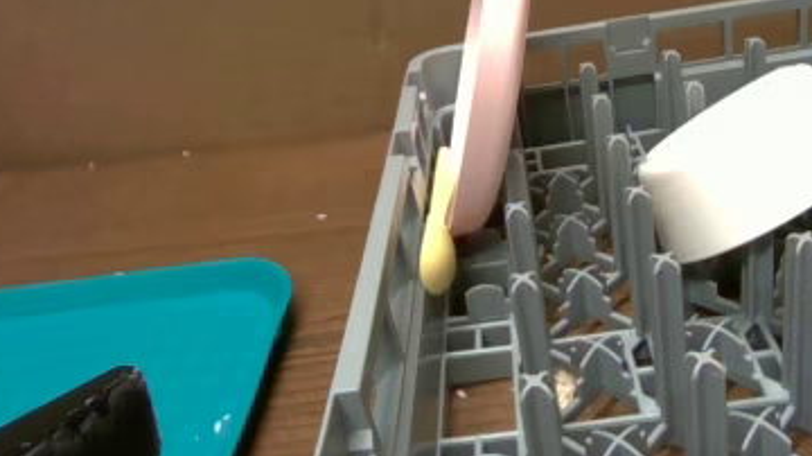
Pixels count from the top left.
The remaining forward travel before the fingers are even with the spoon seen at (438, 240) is 0.23 m.
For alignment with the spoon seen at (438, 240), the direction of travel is left.
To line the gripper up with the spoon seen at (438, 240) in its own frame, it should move 0.03 m left and 0.12 m down.
